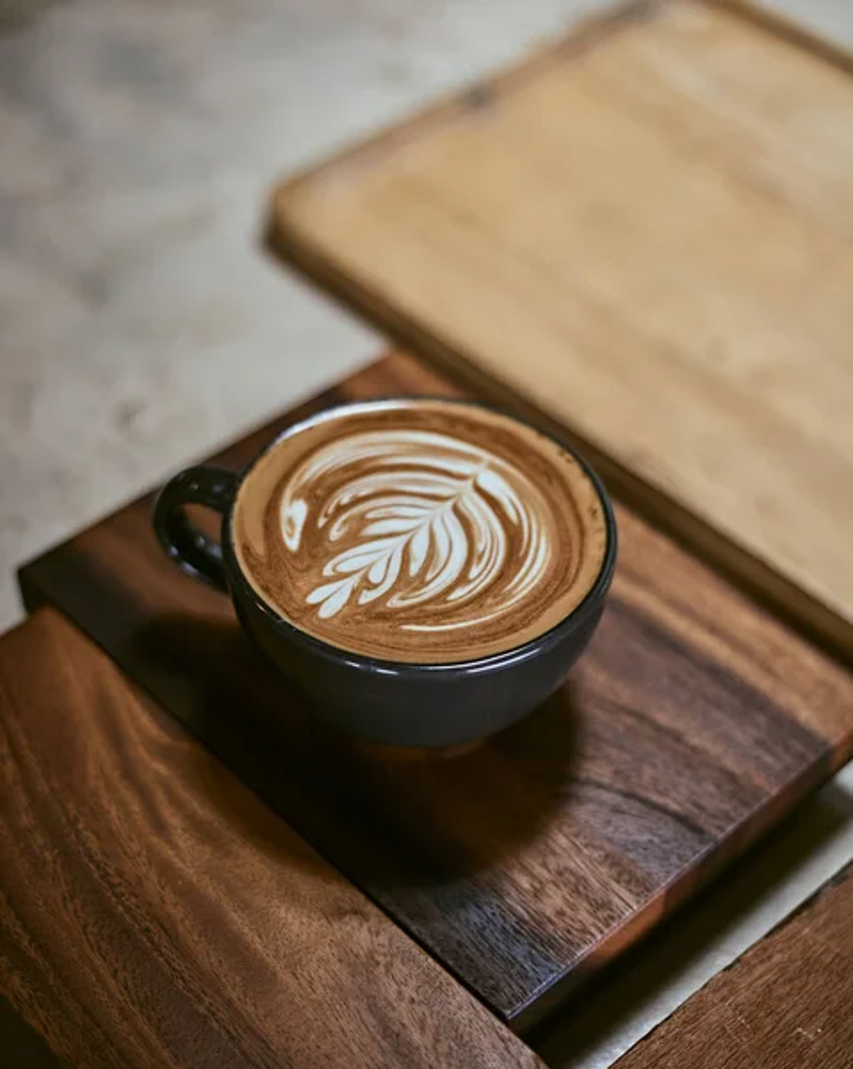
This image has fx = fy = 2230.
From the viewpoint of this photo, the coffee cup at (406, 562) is 61 cm away.
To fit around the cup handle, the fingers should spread 2 cm.
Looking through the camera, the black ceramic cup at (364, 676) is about 58 cm away.
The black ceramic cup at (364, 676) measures 11 cm across.
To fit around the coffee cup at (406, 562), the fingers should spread 9 cm.
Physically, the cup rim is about 10 cm in length.
